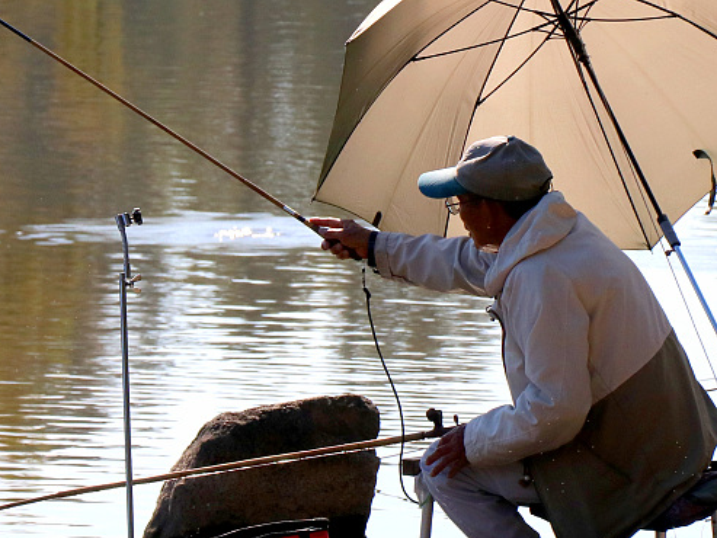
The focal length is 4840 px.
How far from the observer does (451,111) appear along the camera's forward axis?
41.9 ft

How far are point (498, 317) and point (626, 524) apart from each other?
24.1 inches

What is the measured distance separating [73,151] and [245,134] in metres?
1.00

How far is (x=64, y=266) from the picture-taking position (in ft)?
72.6

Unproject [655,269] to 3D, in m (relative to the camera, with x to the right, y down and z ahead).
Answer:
(1.32, 0.00, 21.56)

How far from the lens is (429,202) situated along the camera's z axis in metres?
12.7

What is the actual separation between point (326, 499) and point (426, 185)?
3181mm

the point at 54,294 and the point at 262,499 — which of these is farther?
the point at 54,294

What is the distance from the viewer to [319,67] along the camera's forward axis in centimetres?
3178

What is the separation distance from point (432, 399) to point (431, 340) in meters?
1.80

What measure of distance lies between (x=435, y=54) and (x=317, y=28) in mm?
22245

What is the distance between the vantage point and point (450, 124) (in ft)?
41.9

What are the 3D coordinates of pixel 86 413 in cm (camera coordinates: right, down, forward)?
(-100, 53, 1774)

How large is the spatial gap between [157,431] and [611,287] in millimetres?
7026

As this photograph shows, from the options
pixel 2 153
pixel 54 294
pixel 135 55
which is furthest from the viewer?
pixel 135 55

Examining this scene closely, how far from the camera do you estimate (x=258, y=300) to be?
21.0 metres

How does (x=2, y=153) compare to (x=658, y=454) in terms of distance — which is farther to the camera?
(x=2, y=153)

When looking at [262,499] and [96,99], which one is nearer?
[262,499]

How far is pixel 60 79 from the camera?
31304 millimetres

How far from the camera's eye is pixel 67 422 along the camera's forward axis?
17.5 meters

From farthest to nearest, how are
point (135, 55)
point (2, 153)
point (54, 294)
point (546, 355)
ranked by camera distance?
point (135, 55)
point (2, 153)
point (54, 294)
point (546, 355)

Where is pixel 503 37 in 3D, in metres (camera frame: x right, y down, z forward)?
(0.38, -0.61, 12.74)

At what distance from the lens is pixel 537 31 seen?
41.8 ft
